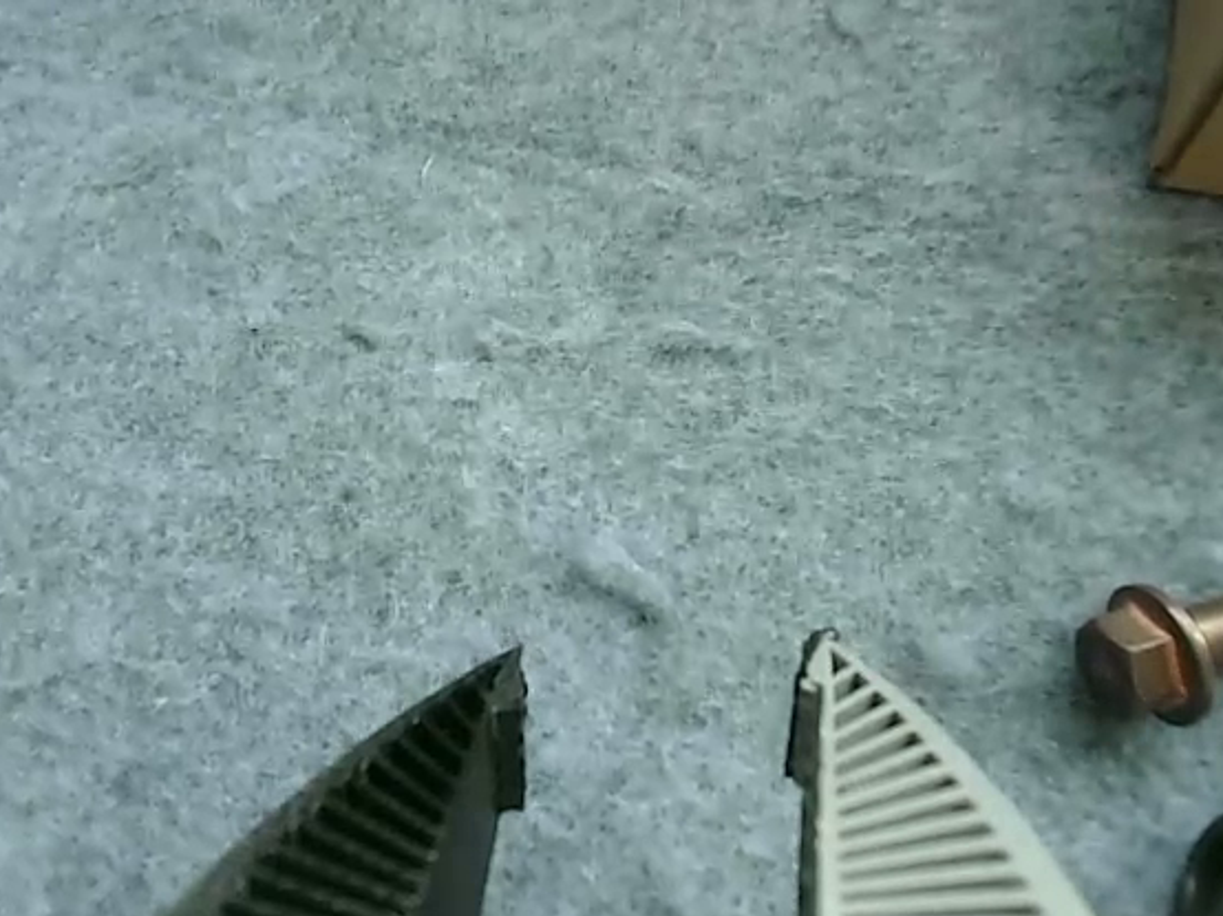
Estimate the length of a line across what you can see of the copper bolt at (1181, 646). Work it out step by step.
True span: about 1.6 cm
Opposite edges: (1180, 603), (1185, 722)
Span in the image = sqrt((1185 - 1180)^2 + (722 - 603)^2) = 119 px
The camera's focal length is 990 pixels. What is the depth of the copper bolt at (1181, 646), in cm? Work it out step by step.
Depth = focal length * true span / span in the image = 990 * 1.6 / 119 = 13.3 cm
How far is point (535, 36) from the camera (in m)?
0.21
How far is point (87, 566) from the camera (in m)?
0.18
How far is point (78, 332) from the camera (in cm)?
19.8
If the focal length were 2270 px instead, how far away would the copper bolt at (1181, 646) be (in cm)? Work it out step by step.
Depth = focal length * true span / span in the image = 2270 * 1.6 / 119 = 30.5 cm
